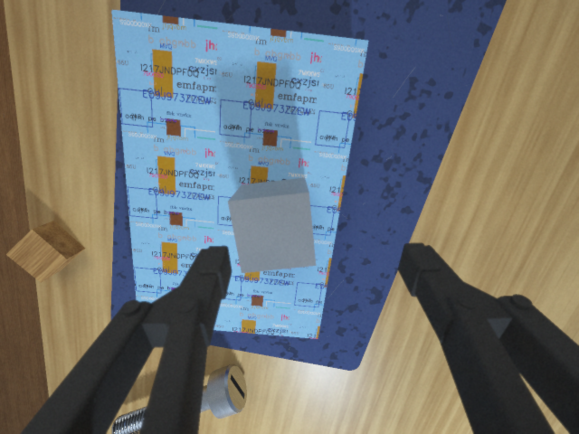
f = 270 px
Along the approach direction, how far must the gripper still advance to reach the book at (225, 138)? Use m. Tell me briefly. Roughly 0.081 metres.
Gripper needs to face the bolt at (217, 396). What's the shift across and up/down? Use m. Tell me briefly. Shift 0.069 metres left and 0.177 metres down.
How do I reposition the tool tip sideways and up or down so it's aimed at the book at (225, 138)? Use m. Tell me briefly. Go 0.046 metres left and 0.023 metres up.
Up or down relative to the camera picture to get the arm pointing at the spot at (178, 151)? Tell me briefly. Shift up, then it points at the spot at (178, 151).
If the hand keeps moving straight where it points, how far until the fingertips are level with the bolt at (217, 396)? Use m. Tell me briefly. Estimated 0.035 metres.
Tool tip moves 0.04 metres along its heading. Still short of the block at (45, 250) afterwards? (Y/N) Y.
